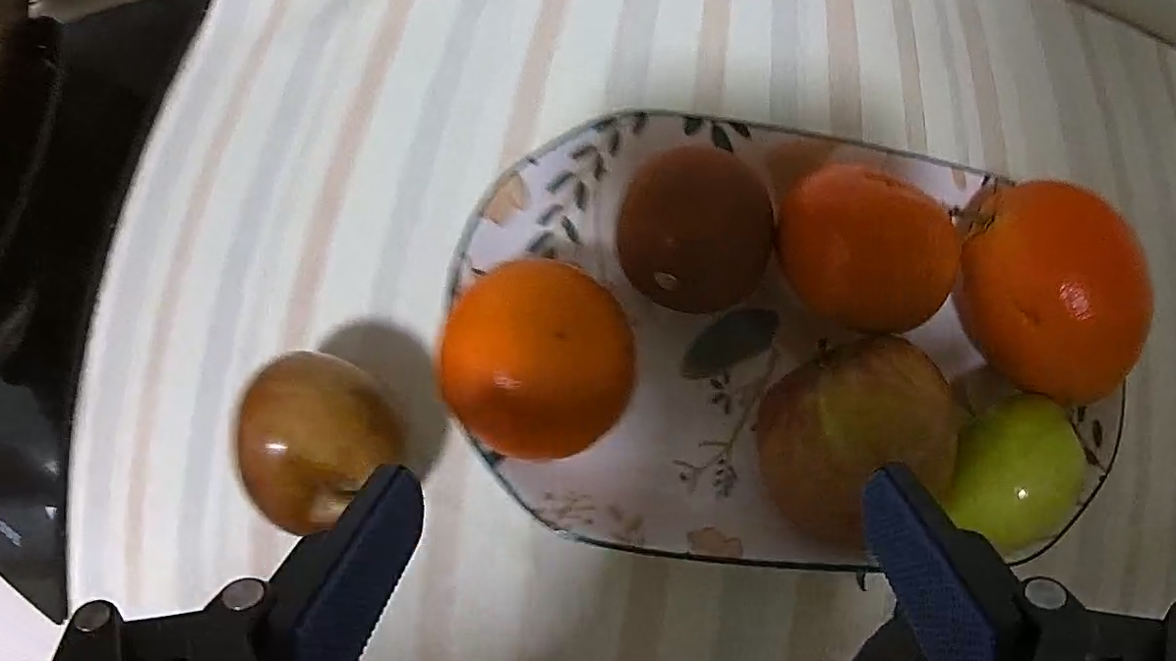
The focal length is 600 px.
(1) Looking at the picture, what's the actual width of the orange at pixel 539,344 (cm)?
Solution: 5.8
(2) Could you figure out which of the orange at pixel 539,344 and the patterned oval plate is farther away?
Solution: patterned oval plate
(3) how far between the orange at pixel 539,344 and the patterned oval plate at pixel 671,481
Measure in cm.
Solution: 7.6
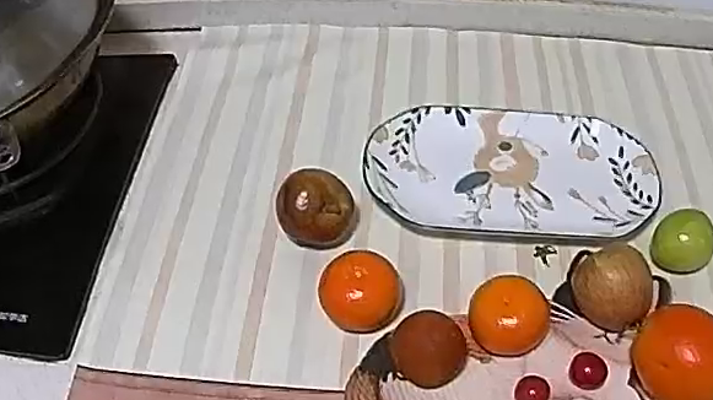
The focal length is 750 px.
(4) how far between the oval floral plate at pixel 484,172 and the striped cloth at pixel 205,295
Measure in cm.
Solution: 28.2
